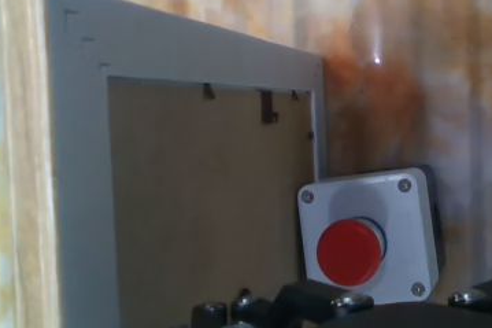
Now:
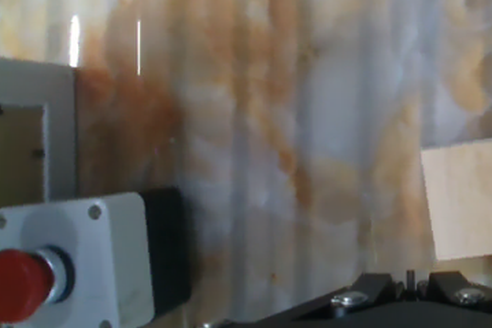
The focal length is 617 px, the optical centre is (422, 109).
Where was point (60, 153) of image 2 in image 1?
[320, 135]
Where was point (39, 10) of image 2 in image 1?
[286, 4]
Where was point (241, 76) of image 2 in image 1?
[476, 61]
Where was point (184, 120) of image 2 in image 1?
[424, 103]
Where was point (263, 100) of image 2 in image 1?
out of view
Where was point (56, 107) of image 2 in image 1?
[316, 94]
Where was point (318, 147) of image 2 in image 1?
out of view
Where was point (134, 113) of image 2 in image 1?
[379, 97]
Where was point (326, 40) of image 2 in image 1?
out of view
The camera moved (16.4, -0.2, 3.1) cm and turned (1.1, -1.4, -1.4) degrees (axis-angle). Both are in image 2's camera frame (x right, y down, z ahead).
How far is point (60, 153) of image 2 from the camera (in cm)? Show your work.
Match in image 1: (320, 135)
Lens distortion: small
With the camera's turn undone = (320, 135) rotated by (-1.1, 1.4, 1.4) degrees = (335, 144)
Parallax in x = 335 - 60 = 275 px
Pixels from centre = 335 - 422 = -87 px
Depth = (focal length · move right - pixels from centre · move ahead) / parallax = (617 · 16.4 - (-87) · 3.1) / 275 = (10118.8 - (-269.7)) / 275 = 10388.5 / 275 = 37.8 cm
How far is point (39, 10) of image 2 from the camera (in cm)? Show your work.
Match in image 1: (286, 4)
Lens distortion: small
With the camera's turn undone = (286, 4) rotated by (-1.1, 1.4, 1.4) degrees = (305, 14)
Parallax in x = 305 - 39 = 266 px
Pixels from centre = 305 - 422 = -117 px
Depth = (focal length · move right - pixels from centre · move ahead) / parallax = (617 · 16.4 - (-117) · 3.1) / 266 = (10118.8 - (-362.7)) / 266 = 10481.5 / 266 = 39.4 cm
